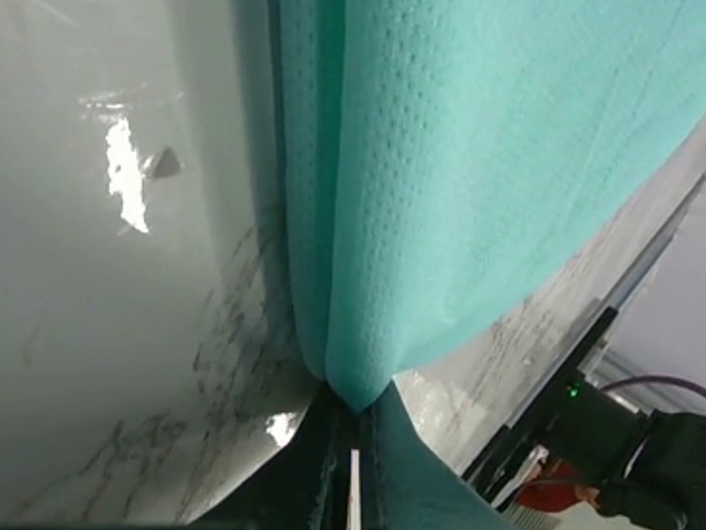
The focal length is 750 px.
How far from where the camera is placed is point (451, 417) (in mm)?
296

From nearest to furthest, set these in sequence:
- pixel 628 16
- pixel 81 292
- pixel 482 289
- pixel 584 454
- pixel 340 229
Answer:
pixel 81 292 → pixel 340 229 → pixel 628 16 → pixel 482 289 → pixel 584 454

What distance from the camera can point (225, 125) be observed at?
77 millimetres

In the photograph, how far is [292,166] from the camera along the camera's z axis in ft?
0.292

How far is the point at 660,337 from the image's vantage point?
2.862ft

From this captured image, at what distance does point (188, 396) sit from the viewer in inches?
4.06

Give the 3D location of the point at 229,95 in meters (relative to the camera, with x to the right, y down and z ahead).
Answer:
(-0.012, -0.017, 0.074)

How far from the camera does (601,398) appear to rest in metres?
0.562

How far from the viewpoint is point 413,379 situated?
0.205 meters

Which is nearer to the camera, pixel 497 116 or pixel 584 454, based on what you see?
pixel 497 116

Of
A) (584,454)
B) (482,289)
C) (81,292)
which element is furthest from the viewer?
(584,454)

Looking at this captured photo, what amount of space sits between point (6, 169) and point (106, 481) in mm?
53

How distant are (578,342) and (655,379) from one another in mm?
344

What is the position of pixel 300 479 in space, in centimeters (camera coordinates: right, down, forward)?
(-0.6, 2.6, 9.0)

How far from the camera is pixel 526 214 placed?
0.146m

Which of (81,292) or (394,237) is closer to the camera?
(81,292)

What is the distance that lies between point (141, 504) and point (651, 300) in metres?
0.833

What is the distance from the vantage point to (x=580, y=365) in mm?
585

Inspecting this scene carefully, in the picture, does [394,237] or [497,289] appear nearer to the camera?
[394,237]

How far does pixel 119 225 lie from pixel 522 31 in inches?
2.40

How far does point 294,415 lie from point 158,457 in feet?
0.133

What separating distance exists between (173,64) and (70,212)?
0.051 ft

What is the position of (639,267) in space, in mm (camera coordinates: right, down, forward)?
(248, 3, 646)
